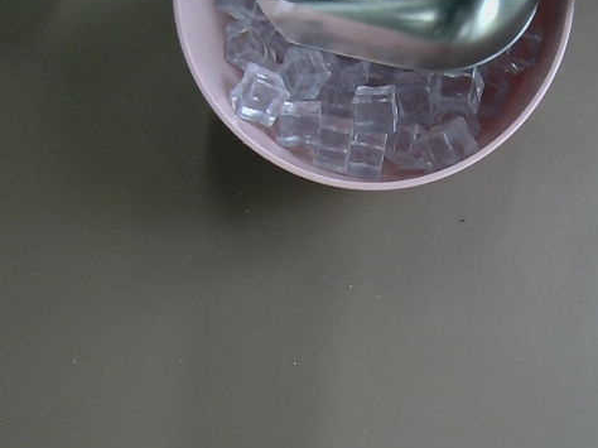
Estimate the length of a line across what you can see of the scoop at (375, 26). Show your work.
Physical size ≈ 13.2 cm
Edges: (275, 26), (526, 26)
Apparent size = 526 - 275 = 251 px
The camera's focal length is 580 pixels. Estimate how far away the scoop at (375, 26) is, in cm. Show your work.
Distance = focal length · physical size / apparent size = 580 · 13.2 / 251 = 30.5 cm
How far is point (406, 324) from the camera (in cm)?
38.4
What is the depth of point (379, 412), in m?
0.384
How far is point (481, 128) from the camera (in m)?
0.322
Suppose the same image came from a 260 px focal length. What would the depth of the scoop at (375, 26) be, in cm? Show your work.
Distance = focal length · physical size / apparent size = 260 · 13.2 / 251 = 13.7 cm
